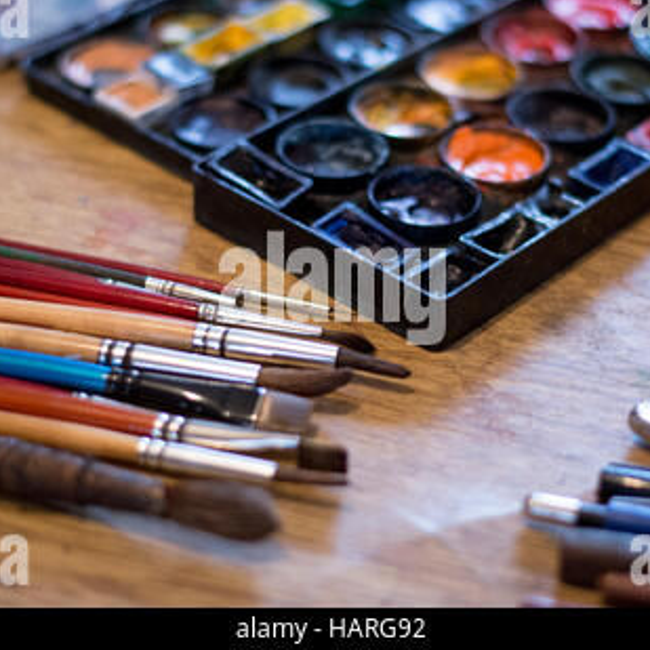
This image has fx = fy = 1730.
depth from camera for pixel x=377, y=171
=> 0.488 m
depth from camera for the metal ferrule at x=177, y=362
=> 0.418 m
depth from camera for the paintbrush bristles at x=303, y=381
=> 0.413 m
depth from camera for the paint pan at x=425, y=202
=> 0.485 m
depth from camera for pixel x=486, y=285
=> 0.443 m
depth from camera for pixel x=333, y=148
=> 0.502 m
